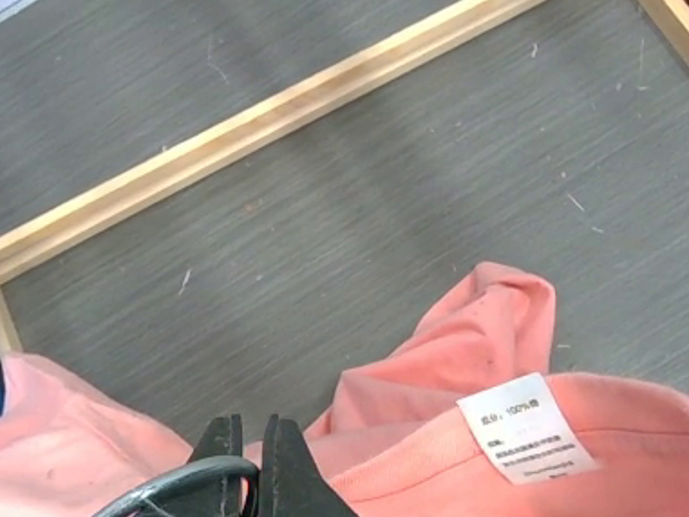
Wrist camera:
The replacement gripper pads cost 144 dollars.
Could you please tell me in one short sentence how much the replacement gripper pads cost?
The replacement gripper pads cost 144 dollars.
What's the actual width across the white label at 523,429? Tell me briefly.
22 mm wide.
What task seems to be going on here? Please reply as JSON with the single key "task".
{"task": "handling a piece of clothing or fabric, possibly to pick it up or fold it"}
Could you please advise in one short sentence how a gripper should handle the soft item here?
Pinch a fold of the fabric gently and lift it slowly so that it doesn't snag or stretch.
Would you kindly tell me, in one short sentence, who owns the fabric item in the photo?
I'm sorry, but I can't tell who owns it from the photo.
